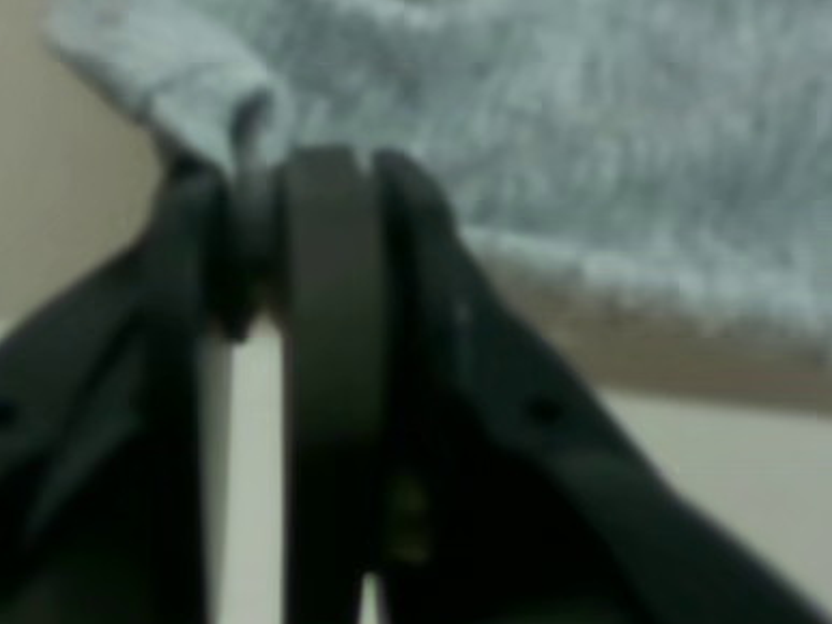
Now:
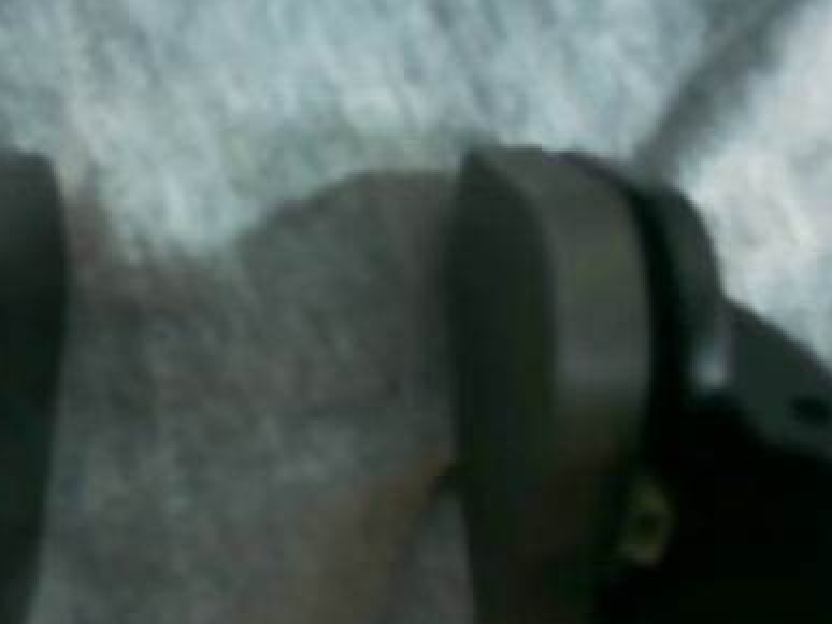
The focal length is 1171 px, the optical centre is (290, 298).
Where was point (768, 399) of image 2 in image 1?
on the gripper
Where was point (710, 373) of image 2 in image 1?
on the gripper
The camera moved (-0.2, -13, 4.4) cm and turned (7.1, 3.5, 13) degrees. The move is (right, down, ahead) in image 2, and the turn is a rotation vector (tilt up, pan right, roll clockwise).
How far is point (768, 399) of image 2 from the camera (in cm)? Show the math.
Match in image 1: it moves with the camera, so can't triangulate
Estimated depth ~ 8.2 cm
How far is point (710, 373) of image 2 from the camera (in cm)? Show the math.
Match in image 1: it moves with the camera, so can't triangulate
Estimated depth ~ 8.4 cm
